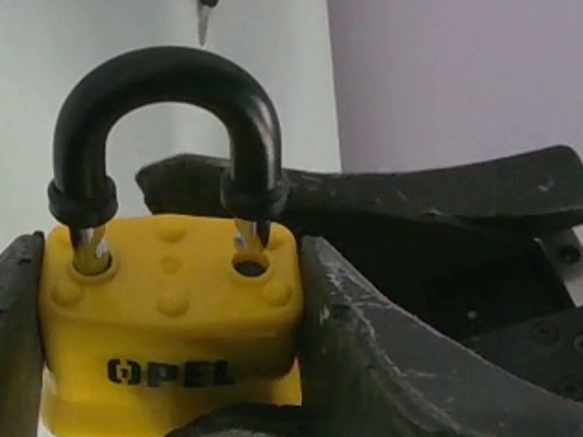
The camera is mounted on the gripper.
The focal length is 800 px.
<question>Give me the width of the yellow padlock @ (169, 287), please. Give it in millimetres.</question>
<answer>42 millimeters</answer>
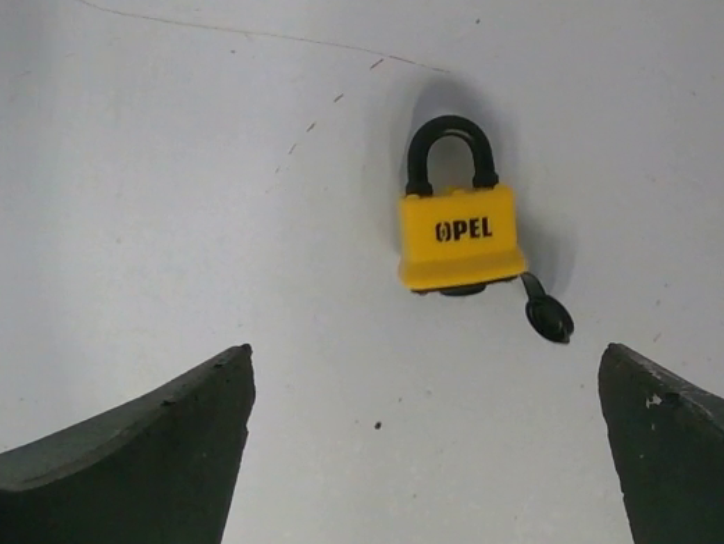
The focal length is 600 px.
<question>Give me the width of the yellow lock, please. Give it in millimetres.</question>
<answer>43 millimeters</answer>
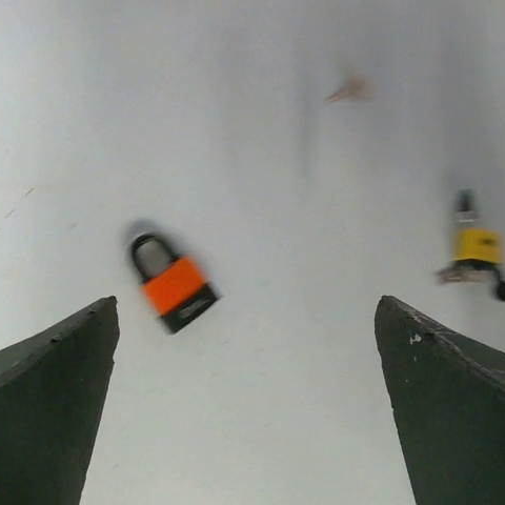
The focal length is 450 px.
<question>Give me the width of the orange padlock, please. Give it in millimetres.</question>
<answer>42 millimeters</answer>
